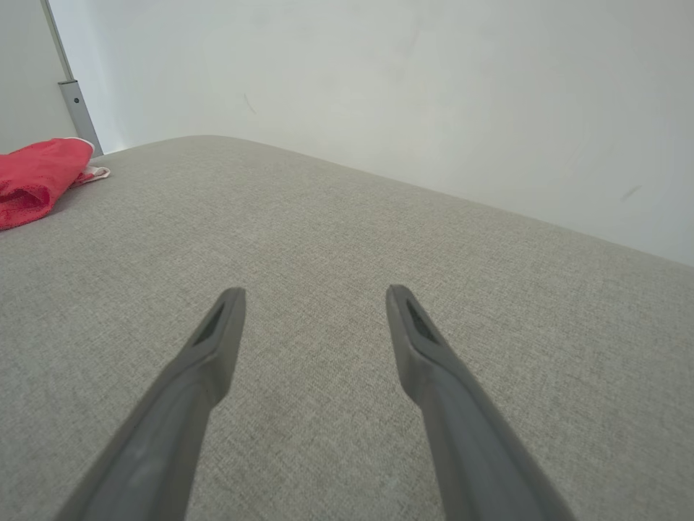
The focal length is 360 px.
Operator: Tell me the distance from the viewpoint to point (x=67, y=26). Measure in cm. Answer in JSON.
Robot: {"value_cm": 79.7}
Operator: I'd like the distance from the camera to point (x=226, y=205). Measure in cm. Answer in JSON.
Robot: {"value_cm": 28.8}
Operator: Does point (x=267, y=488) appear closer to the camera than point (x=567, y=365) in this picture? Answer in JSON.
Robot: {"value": true}
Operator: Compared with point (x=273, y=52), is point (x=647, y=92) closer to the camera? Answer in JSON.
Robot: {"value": true}
